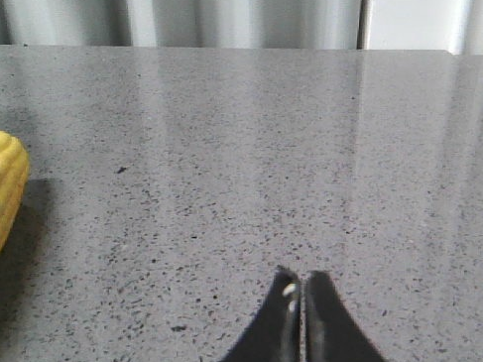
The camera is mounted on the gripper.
Q1. How far apart are the jaw tips and the corn?
A1. 202 mm.

